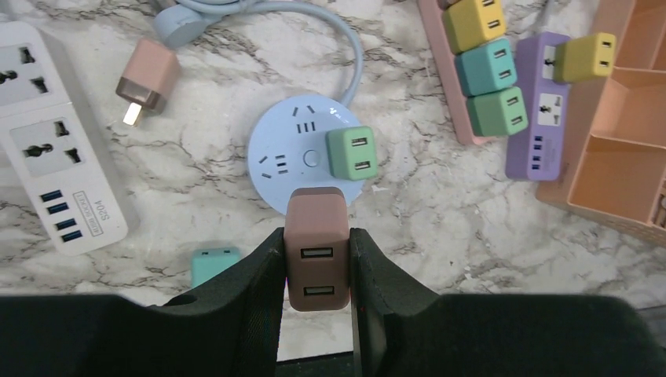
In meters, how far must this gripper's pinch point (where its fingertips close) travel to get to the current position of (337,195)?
0.020

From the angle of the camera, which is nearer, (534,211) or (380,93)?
(380,93)

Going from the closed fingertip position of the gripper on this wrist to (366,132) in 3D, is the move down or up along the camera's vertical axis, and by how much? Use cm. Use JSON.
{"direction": "up", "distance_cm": 6.4}

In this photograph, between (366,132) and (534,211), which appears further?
(534,211)

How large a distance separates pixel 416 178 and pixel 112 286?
299mm

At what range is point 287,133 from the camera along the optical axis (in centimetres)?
28.4

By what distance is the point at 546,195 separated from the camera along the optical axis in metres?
0.407

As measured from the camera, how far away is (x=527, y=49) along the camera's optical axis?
1.209ft

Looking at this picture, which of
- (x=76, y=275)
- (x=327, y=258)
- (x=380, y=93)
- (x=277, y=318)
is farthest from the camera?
(x=380, y=93)

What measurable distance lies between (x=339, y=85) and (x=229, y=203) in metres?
0.150

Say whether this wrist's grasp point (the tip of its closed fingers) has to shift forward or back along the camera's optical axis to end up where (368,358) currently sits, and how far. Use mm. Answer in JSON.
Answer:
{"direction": "back", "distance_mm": 84}

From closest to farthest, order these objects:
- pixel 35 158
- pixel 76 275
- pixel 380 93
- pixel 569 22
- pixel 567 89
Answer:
pixel 35 158
pixel 76 275
pixel 380 93
pixel 567 89
pixel 569 22

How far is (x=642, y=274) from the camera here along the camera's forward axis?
50.8 centimetres

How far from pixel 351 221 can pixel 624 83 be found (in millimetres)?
369

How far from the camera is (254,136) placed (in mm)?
276

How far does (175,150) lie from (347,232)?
21.4 cm

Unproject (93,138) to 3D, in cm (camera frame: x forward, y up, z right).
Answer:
(24.9, 4.0, -17.9)

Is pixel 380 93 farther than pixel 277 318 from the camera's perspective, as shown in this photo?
Yes

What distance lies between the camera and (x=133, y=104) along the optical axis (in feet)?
0.814

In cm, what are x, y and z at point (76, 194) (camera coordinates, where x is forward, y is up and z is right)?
(24.0, -0.1, -18.5)

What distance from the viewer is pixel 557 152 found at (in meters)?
0.380

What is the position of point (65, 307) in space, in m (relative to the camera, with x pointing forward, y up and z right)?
(0.033, -0.011, -0.026)

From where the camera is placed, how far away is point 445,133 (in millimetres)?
367

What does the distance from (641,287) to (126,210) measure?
2.250 ft

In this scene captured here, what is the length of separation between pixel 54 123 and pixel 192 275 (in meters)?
0.146

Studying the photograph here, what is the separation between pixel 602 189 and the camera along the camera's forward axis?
399mm

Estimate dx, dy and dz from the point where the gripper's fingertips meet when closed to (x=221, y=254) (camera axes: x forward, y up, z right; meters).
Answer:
(0.138, -0.033, -0.090)
